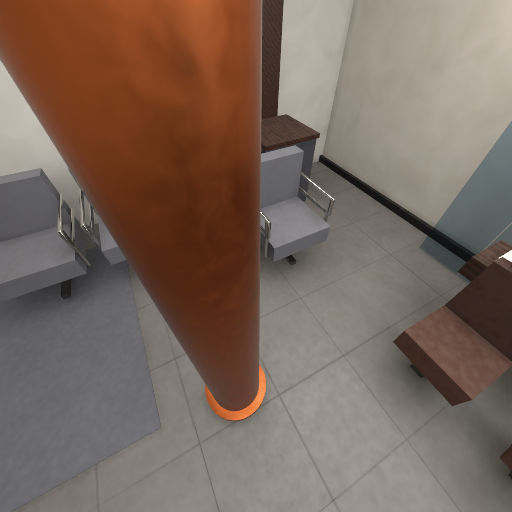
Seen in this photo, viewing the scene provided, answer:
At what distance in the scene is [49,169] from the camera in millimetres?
2413

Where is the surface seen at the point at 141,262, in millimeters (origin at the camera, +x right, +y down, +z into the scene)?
(-223, 13, 463)

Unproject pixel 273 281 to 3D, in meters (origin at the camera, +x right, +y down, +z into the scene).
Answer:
(0.176, 0.257, 2.391)

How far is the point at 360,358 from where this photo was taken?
1887 mm

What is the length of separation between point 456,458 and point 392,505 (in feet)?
1.696

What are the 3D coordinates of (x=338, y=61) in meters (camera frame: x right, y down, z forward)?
(1.064, -2.508, 3.065)

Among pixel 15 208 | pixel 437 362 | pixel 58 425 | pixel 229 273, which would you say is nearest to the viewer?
pixel 229 273

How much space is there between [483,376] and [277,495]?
1366mm

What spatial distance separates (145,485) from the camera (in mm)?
1412

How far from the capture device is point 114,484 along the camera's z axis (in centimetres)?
141.6

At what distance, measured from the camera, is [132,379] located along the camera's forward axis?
1788 mm

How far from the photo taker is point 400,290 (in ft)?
7.572

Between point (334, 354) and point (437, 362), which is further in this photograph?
point (334, 354)

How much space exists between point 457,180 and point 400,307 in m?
1.440

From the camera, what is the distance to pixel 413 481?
1414mm

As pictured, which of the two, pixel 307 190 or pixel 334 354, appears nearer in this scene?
pixel 334 354

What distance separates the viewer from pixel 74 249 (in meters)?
1.964

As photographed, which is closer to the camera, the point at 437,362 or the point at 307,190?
the point at 437,362

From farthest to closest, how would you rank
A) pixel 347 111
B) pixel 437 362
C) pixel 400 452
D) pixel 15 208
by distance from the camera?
pixel 347 111 → pixel 15 208 → pixel 400 452 → pixel 437 362

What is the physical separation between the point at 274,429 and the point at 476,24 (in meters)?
3.453

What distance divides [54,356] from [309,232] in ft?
7.680

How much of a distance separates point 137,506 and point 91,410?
2.170 feet

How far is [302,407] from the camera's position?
1.669 meters
